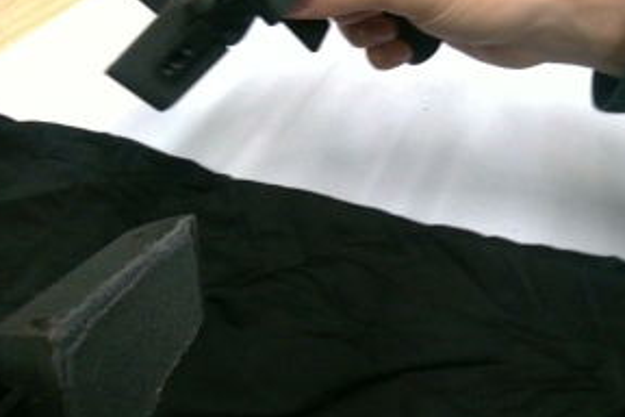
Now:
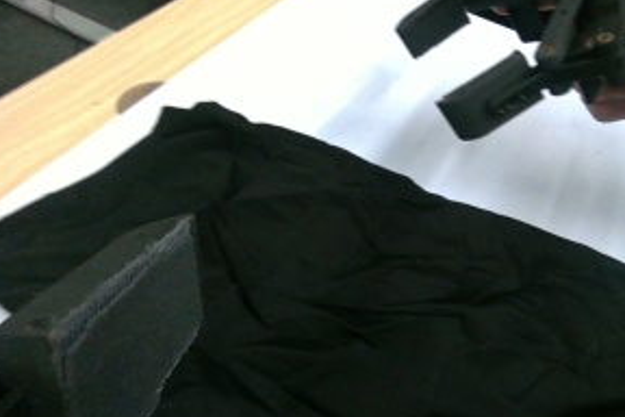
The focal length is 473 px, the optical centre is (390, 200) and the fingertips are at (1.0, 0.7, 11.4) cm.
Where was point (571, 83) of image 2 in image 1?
[247, 28]
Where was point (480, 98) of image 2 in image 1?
[145, 61]
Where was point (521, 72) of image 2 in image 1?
[180, 24]
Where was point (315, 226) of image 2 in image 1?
[71, 225]
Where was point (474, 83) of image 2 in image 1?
[134, 46]
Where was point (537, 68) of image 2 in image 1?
[192, 16]
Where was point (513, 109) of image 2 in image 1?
[182, 68]
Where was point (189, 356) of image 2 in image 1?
out of view
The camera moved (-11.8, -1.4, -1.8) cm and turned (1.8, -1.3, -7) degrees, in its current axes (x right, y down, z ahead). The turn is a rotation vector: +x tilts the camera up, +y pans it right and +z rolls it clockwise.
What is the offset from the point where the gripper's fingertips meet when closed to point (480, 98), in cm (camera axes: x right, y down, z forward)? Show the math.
Match in image 1: (145, 61)
Lens distortion: small
With the camera's turn undone = (145, 61) rotated by (-1.8, 1.3, 7) degrees = (178, 51)
Disparity in x = 178 - 480 = -302 px
Pixels from centre = 178 - 390 = -212 px
Depth = (focal length · move right - pixels from centre · move ahead) / disparity = (473 · (-11.8) - (-212) · (-1.8)) / (-302) = (-5581.4 - 381.6) / (-302) = -5963 / (-302) = 19.7 cm
Right of the camera = (x - centre x) · depth / focal length = (480 - 390) · 19.7 / 473 = 3.7 cm
Down from the camera = (y - centre y) · depth / focal length = (98 - 200) · 19.7 / 473 = -4.2 cm
From the fingertips = (right, down, depth) - fingertips = (3.7, -4.2, 19.7) - (1.0, 0.7, 11.4) = (2.7, -4.9, 8.3) cm
Would closing now pinch that exact spot? no
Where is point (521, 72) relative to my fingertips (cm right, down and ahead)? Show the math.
Match in image 1: (180, 24)
Lens distortion: small
With the camera's turn undone = (180, 24) rotated by (-1.8, 1.3, 7) degrees = (217, 19)
Disparity in x = 217 - 521 = -304 px
Pixels from centre = 217 - 390 = -173 px
Depth = (focal length · move right - pixels from centre · move ahead) / disparity = (473 · (-11.8) - (-173) · (-1.8)) / (-304) = (-5581.4 - 311.4) / (-304) = -5892.8 / (-304) = 19.4 cm
Right of the camera = (x - centre x) · depth / focal length = (521 - 390) · 19.4 / 473 = 5.4 cm
Down from the camera = (y - centre y) · depth / focal length = (72 - 200) · 19.4 / 473 = -5.2 cm
From the fingertips = (right, down, depth) - fingertips = (5.4, -5.2, 19.4) - (1.0, 0.7, 11.4) = (4.4, -5.9, 8.0) cm
Would closing now pinch that exact spot? no
